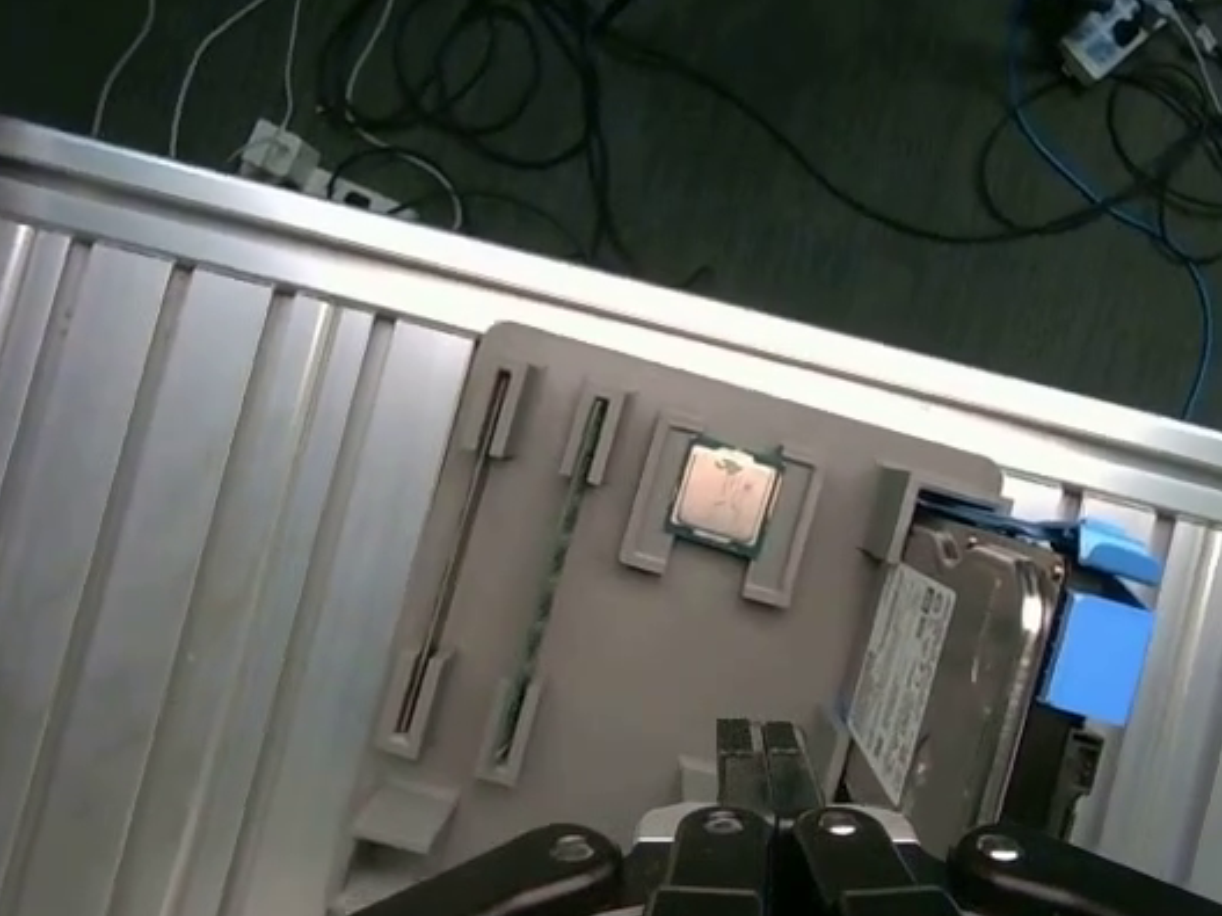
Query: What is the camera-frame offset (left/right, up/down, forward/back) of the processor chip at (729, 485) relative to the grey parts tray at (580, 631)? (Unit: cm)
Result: right: 5.6 cm, up: 5.6 cm and back: 0.8 cm
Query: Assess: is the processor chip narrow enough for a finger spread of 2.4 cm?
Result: no
